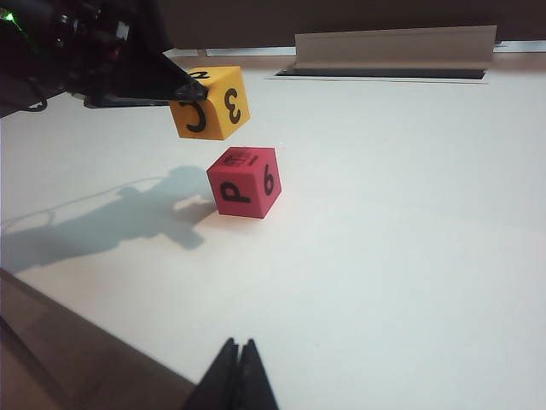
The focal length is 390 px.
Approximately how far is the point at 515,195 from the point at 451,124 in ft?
0.53

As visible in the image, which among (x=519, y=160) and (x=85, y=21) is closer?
(x=85, y=21)

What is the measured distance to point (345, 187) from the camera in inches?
15.51

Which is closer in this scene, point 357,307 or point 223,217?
point 357,307

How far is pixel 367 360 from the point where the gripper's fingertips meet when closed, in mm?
162

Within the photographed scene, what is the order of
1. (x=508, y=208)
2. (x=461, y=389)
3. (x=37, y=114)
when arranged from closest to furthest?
(x=461, y=389) → (x=508, y=208) → (x=37, y=114)

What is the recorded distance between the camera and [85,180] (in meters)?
0.50

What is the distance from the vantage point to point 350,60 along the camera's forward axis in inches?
30.87

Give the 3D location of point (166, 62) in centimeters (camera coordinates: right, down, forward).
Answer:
(-8.3, -10.5, 29.0)

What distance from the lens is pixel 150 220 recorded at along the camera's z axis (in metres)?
0.40

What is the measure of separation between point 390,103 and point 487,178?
226 mm

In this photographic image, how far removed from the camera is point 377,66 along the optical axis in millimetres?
738

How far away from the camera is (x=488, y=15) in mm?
672

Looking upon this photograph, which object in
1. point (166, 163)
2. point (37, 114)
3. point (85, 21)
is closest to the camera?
point (85, 21)

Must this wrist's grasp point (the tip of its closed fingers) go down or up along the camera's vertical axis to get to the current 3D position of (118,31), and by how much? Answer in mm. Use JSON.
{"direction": "up", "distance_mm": 149}

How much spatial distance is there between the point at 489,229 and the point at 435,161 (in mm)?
117

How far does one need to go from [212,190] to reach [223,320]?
0.14m

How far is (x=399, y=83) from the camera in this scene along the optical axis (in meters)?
0.63

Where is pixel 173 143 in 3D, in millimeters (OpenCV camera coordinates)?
(-149, -85, 553)

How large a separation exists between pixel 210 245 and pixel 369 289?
146 millimetres

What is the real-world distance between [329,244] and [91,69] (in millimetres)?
218

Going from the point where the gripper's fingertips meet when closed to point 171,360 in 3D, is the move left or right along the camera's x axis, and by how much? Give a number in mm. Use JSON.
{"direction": "left", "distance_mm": 61}

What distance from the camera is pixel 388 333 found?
24.7 cm

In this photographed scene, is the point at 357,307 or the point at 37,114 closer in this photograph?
the point at 357,307

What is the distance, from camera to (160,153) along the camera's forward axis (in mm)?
531

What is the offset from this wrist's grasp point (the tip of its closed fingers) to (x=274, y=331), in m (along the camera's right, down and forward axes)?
(0.006, 0.049, 0.165)

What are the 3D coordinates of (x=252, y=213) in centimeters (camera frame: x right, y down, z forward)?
(-2.4, 0.9, 37.2)
